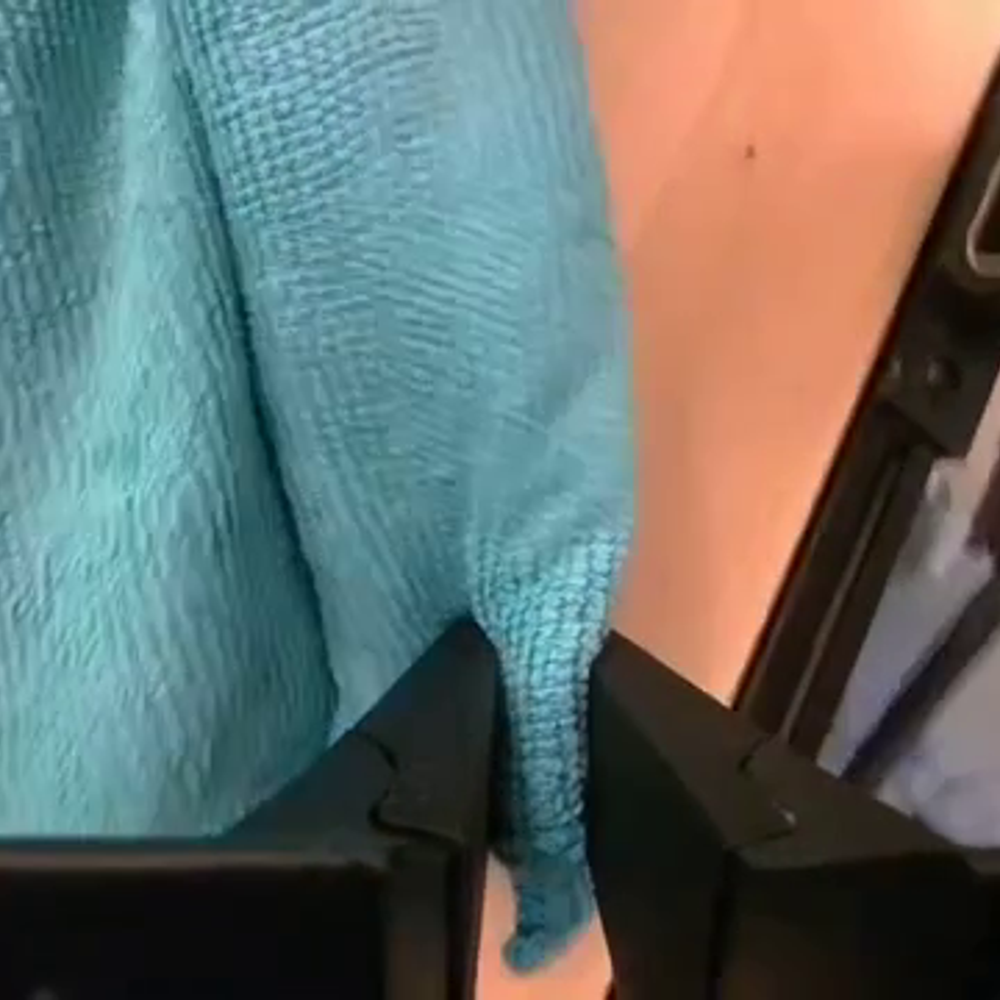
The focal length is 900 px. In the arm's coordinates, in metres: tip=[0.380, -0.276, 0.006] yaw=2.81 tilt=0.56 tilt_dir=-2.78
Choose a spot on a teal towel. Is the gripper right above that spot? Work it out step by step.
Teal towel: at (545, 587)
Going straight down, the gripper lands at: (485, 646)
Gap right in the image ~ -0.008 m, after correcting for the viewing angle (in raw pixels, the point is right of the landing spot)
Gap up in the image ~ 0.010 m
Image right, in the arm's axes = (cos(yaw), sin(yaw)) = (cos(2.81), sin(2.81)) = (-0.946, 0.326)
Image up, in the arm's axes = (-sin(yaw), cos(yaw)) = (-0.326, -0.946)
Move = gap right * image right + gap up * image up = -0.008 * (-0.946, 0.326) + 0.010 * (-0.326, -0.946) = (0.004, -0.012) m
Target = tip + move = (0.380, -0.276) + (0.004, -0.012) = (0.384, -0.288) m
Distance to move = sqrt(0.004**2 + (-0.012)**2) = 0.013 m
Lined up (within 0.02 m)? 0.013 < 0.02, so yes
